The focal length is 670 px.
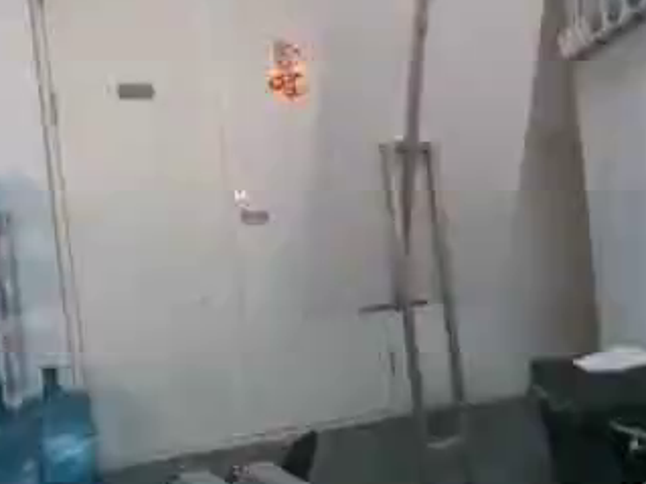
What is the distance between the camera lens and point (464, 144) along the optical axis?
166.3cm

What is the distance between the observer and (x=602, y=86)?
2.077m

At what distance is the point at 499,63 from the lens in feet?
5.459

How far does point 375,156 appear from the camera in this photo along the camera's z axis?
1551 millimetres

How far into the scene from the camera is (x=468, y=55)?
1635 mm

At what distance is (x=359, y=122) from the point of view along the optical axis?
152.7cm

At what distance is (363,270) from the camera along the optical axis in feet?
5.113

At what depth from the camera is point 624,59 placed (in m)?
1.937
